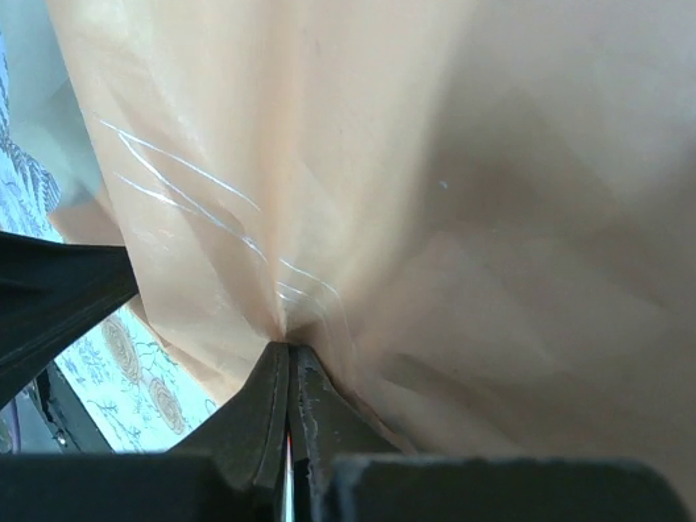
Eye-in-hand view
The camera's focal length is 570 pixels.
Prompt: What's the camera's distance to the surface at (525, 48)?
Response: 9 cm

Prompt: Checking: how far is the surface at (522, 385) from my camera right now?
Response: 11 cm

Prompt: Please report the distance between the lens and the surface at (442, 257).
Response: 11 cm

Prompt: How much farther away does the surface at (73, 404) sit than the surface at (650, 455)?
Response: 27 cm

